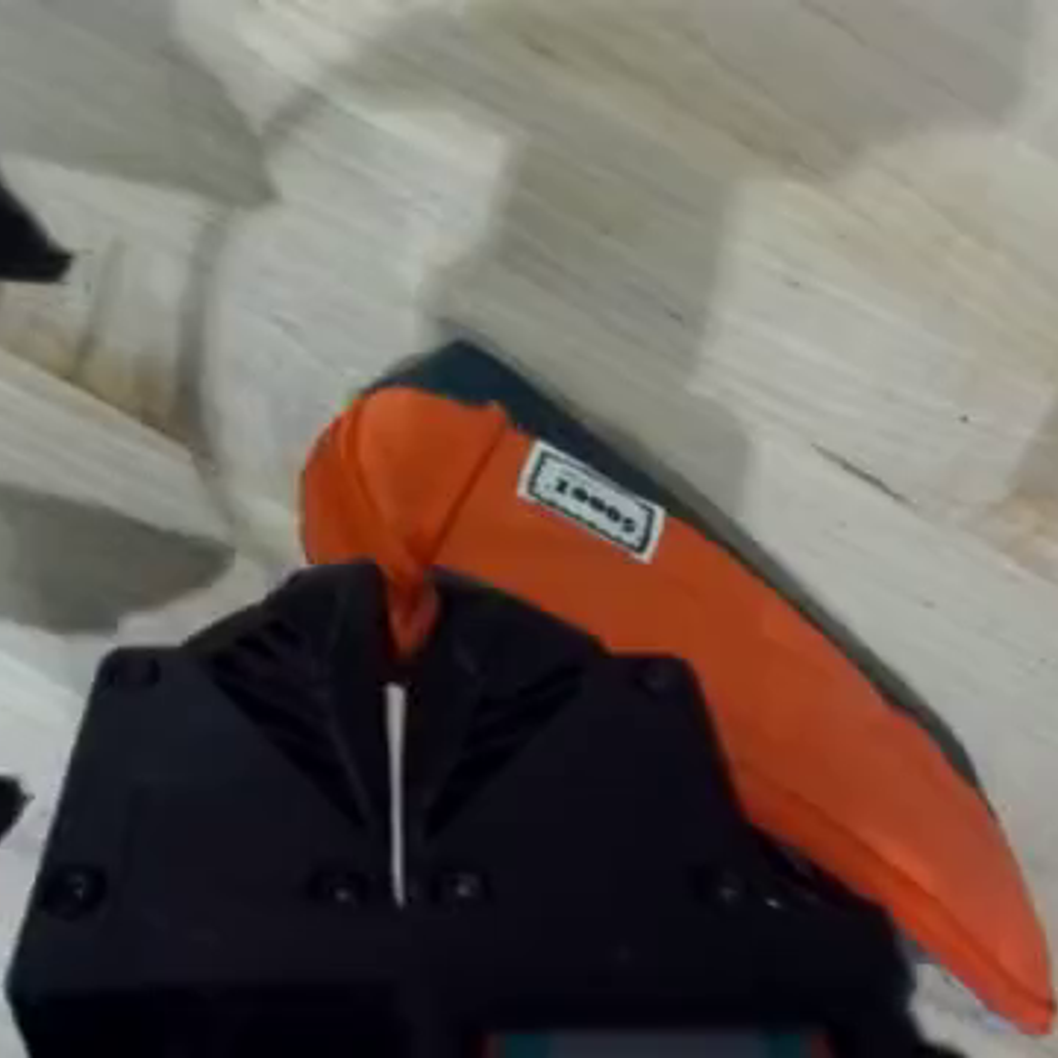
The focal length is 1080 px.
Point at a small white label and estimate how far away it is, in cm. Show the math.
Position in the image: (562, 483)
Opposite edges: (524, 464), (658, 537)
Span in pixels = √((658 - 524)² + (537 - 464)²) = 153 px
Actual span ≈ 3.8 cm
Distance from the camera = focal length · actual span / span in pixels = 1080 · 3.8 / 153 = 26.8 cm
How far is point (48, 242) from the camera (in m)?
0.18
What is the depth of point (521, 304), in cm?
29.5
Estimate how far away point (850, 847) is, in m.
0.24
